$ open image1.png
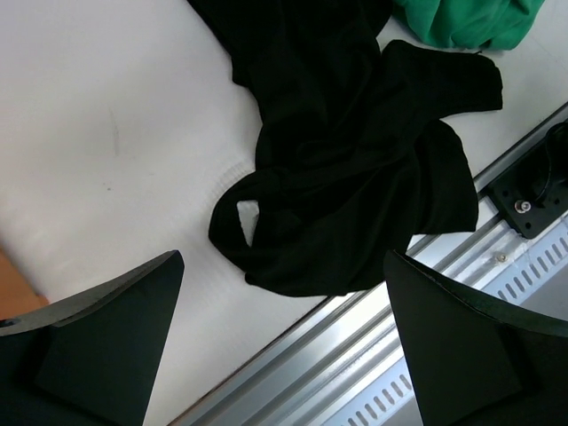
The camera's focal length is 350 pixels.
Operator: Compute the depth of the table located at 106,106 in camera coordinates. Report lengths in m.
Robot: Approx. 0.31 m
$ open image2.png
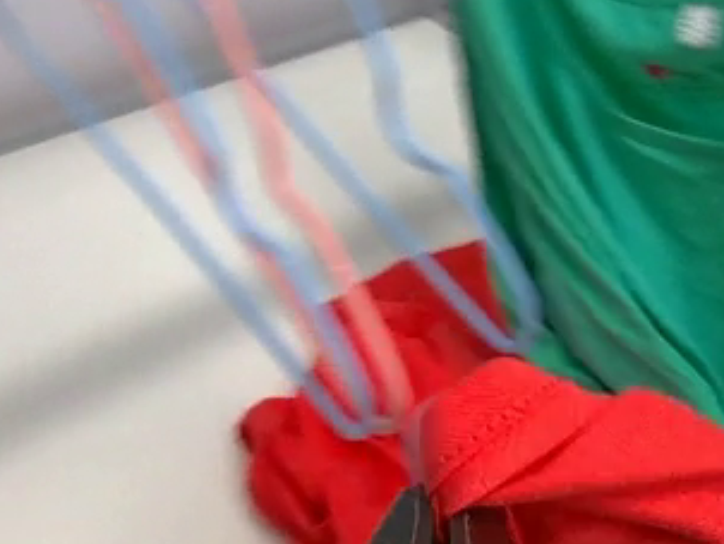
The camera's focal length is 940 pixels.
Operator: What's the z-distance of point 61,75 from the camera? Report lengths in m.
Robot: Approx. 0.76 m
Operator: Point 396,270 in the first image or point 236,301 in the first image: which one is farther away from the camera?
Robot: Point 236,301 in the first image
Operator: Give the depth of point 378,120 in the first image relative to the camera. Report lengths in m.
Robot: Approx. 0.29 m
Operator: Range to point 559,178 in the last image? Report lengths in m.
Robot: Approx. 0.49 m
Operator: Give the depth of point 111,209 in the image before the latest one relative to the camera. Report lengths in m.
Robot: Approx. 0.31 m
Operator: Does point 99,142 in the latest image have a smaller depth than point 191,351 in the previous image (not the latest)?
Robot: No
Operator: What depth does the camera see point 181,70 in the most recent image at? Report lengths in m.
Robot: Approx. 0.80 m
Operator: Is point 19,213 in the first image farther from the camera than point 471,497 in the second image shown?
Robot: Yes
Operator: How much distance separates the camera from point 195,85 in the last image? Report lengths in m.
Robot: Approx. 0.83 m
